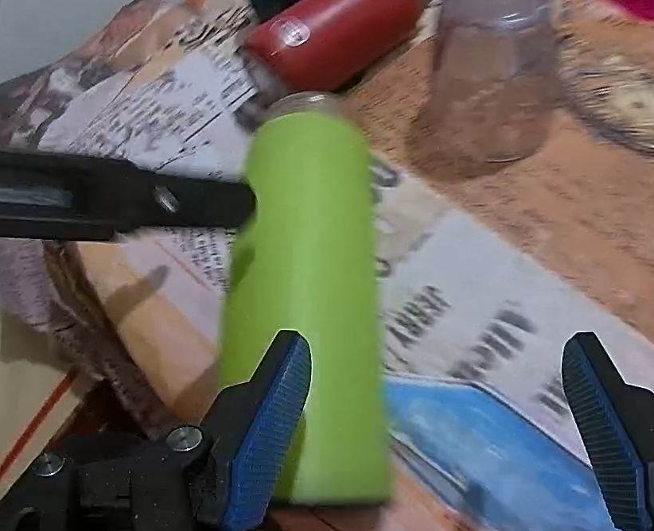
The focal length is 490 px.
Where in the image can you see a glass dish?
(638,93)

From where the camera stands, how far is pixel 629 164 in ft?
0.737

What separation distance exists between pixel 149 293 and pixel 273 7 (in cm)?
21.3

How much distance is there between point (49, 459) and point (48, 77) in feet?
1.962

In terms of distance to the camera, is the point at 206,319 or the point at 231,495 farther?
the point at 206,319

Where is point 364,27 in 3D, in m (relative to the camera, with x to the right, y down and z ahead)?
(0.018, -0.140, 0.268)

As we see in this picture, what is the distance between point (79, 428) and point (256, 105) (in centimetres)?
40.9

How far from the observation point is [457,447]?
7.38 inches

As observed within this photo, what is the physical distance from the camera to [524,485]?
0.566 feet

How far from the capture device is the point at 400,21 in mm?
279

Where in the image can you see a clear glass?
(491, 69)

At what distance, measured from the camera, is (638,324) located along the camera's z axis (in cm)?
18.7

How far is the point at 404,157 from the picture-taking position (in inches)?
10.30

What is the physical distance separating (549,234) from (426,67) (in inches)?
5.61

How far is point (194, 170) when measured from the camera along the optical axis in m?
0.297

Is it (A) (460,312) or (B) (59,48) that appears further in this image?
(B) (59,48)

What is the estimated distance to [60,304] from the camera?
14.21 inches

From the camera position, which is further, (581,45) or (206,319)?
(581,45)

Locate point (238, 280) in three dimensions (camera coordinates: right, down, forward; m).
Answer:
(-0.031, 0.005, 0.170)
